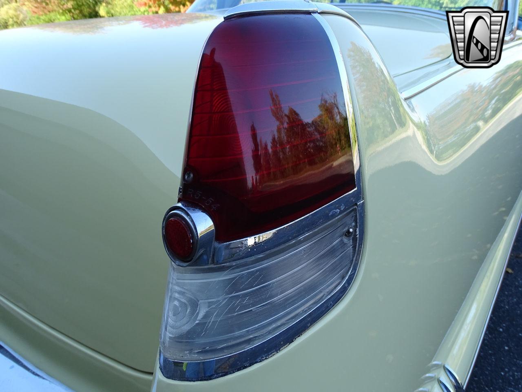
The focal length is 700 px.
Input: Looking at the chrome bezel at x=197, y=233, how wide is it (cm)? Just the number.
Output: 4.8
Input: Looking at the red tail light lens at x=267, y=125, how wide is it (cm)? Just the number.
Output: 11.8
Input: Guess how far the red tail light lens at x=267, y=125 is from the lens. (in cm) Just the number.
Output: 51.9
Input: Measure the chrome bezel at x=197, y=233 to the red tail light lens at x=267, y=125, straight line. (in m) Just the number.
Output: 0.094
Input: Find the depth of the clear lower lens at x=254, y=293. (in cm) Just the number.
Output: 53.7
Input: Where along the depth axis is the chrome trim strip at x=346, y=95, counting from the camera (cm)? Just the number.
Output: 55.5
